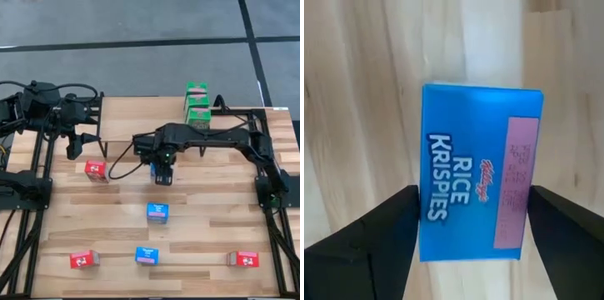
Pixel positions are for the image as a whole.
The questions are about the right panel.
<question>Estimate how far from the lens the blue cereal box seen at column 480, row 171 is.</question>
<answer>10.2 cm</answer>
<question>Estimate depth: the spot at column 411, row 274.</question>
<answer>25.3 cm</answer>
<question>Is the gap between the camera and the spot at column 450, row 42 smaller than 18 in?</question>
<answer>yes</answer>
